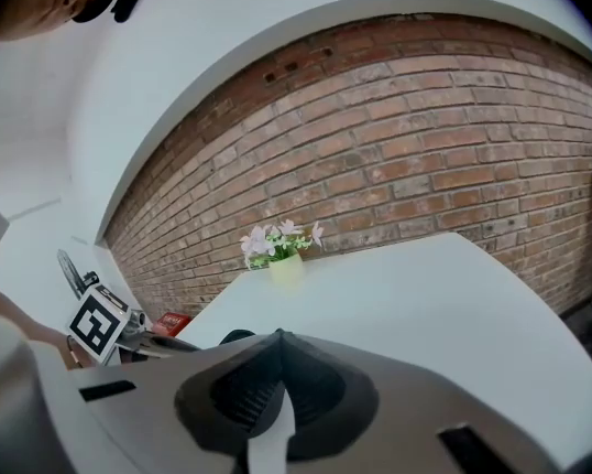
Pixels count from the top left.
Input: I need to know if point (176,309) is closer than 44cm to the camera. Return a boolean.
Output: False
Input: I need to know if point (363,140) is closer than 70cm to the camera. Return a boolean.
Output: True
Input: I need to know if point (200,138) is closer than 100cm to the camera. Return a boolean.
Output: True
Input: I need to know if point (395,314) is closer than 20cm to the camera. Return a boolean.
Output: False
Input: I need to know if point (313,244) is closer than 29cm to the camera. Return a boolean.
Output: False
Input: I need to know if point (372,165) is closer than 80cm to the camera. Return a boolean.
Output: True
